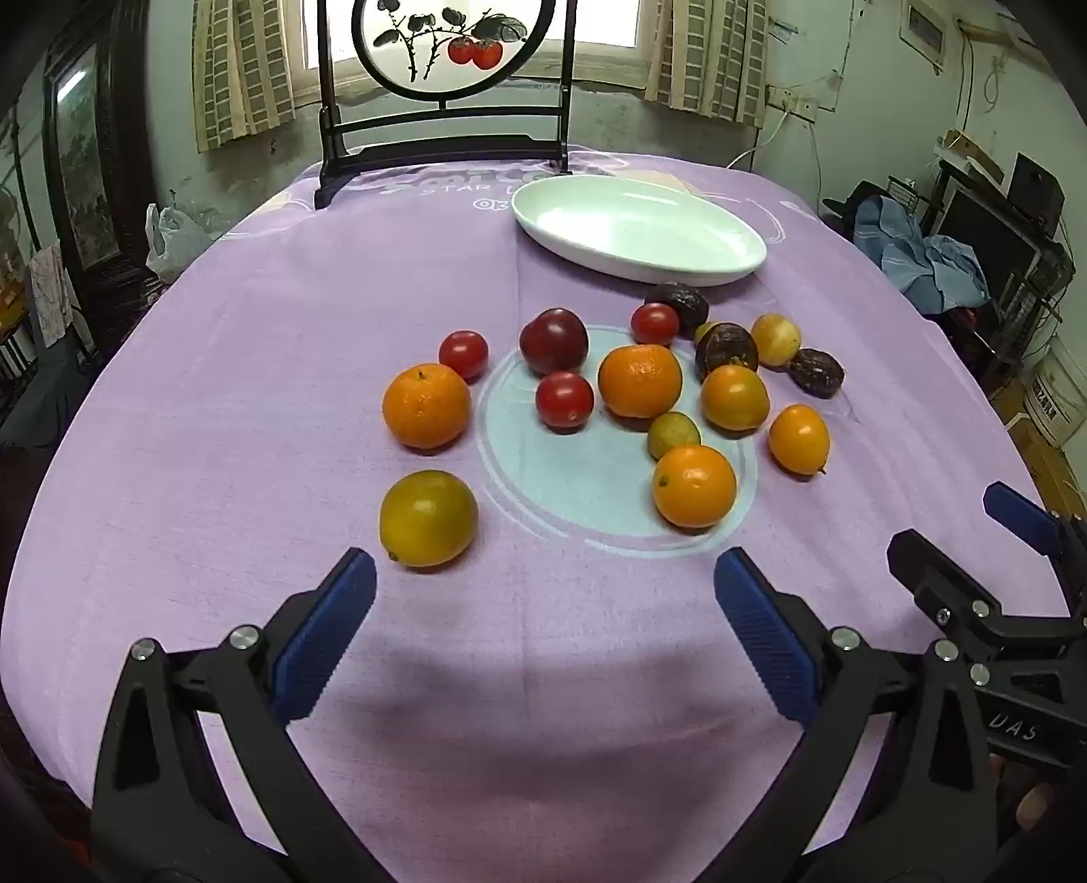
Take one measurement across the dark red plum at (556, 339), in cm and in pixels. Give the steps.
Physical size: about 3.7 cm
Endpoints: (519, 345), (587, 336)
Size in pixels = sqrt((587 - 519)^2 + (345 - 336)^2) = 69 px
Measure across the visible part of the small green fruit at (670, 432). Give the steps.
Physical size: about 2.6 cm
Endpoints: (646, 443), (694, 423)
Size in pixels = sqrt((694 - 646)^2 + (443 - 423)^2) = 52 px
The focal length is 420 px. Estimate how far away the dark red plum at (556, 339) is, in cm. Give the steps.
Distance = focal length * physical size / size in pixels = 420 * 3.7 / 69 = 22.5 cm
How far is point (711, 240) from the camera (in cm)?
37.3
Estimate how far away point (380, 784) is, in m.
0.101
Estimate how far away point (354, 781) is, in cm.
10.0
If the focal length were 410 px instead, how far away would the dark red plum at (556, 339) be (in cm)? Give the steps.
Distance = focal length * physical size / size in pixels = 410 * 3.7 / 69 = 22.0 cm
